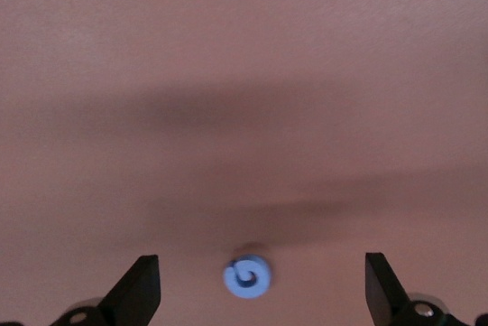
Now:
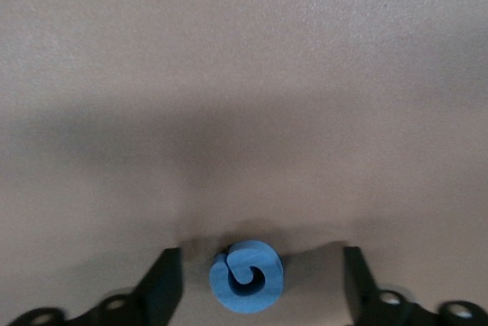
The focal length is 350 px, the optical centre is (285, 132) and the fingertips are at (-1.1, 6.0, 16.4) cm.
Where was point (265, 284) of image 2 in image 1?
[258, 282]
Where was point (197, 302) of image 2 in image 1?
[214, 288]
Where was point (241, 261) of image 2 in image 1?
[243, 267]
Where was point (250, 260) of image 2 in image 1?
[249, 267]
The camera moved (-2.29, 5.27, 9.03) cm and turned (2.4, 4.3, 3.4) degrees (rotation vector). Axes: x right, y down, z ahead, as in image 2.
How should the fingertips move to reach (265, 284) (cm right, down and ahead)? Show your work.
Same point in image 1: (258, 282)
Lens distortion: small
Without the rotation = (258, 282) rotated by (-2.4, -4.3, -3.4) degrees = (240, 303)
Disparity in x = 240 - 265 = -25 px
Pixels from centre = 240 - 285 = -45 px
Depth = (focal length * move right - pixels from centre * move ahead) / disparity = (350 * (-2.29) - (-45) * 9.03) / (-25) = (-801.5 - (-406.35)) / (-25) = -395.15 / (-25) = 15.8 cm
Right of the camera = (x - centre x) * depth / focal length = (265 - 285) * 15.8 / 350 = -0.9 cm
Down from the camera = (y - centre y) * depth / focal length = (284 - 132) * 15.8 / 350 = 6.9 cm
Offset = (right, down, depth) - fingertips = (-0.9, 6.9, 15.8) - (-1.1, 6.0, 16.4) = (0.2, 0.9, -0.6) cm
Between the fingers? yes
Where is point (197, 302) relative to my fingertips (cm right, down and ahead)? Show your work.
Same point in image 1: (214, 288)
Lens distortion: small
Without the rotation = (214, 288) rotated by (-2.4, -4.3, -3.4) degrees = (195, 314)
Disparity in y = 314 - 302 = 12 px
Pixels from centre = 314 - 132 = 182 px
Depth = (focal length * move down - pixels from centre * move ahead) / disparity = (350 * 5.27 - 182 * 9.03) / 12 = (1844.5 - 1643.46) / 12 = 201.04 / 12 = 16.8 cm
Right of the camera = (x - centre x) * depth / focal length = (197 - 285) * 16.8 / 350 = -4.2 cm
Down from the camera = (y - centre y) * depth / focal length = (302 - 132) * 16.8 / 350 = 8.2 cm
Offset = (right, down, depth) - fingertips = (-4.2, 8.2, 16.8) - (-1.1, 6.0, 16.4) = (-3.1, 2.2, 0.4) cm
Between the fingers? no
